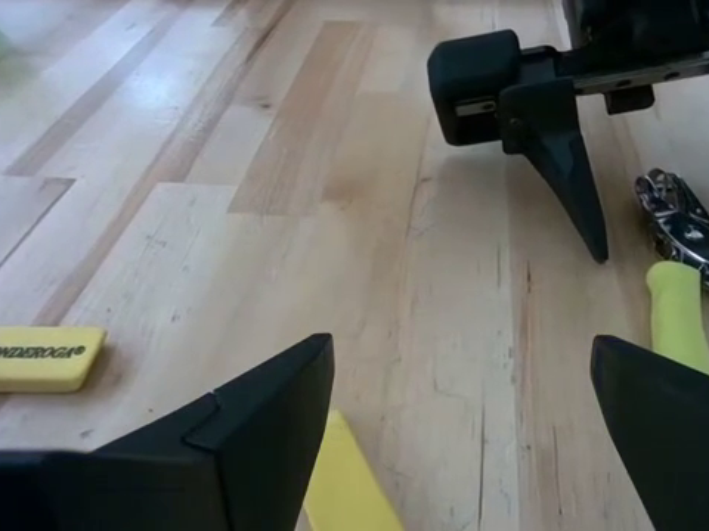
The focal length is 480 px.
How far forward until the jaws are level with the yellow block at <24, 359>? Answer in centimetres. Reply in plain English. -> The approach depth from the fingertips to the yellow block at <24, 359> is about 4.6 cm.
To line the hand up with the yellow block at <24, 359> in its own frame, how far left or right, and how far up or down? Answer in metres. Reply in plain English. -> To center the yellow block at <24, 359> on the tool axis, the gripper moves 0.146 m to the left and 0.029 m down.
